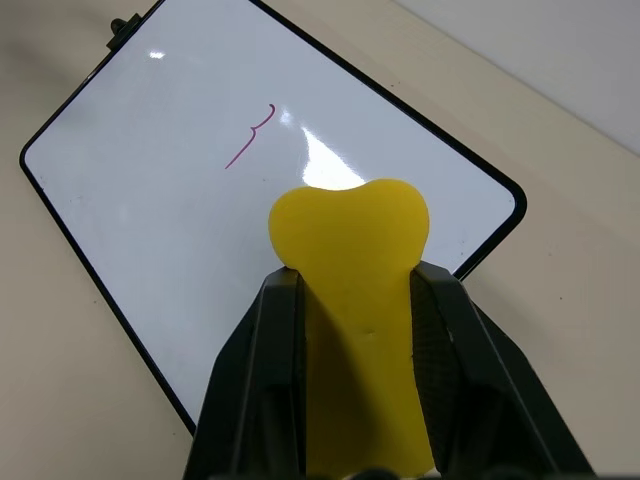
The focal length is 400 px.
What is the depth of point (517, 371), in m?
0.06
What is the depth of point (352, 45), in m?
0.29
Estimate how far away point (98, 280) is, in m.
0.25
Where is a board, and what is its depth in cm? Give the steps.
Position in the image: (170, 172)
Edges: (93, 278), (386, 91)
Size in the image = sqrt((386 - 93)^2 + (278 - 91)^2) = 348 px
Real size: about 21.2 cm
Depth = focal length * real size / size in the image = 400 * 21.2 / 348 = 24.4 cm
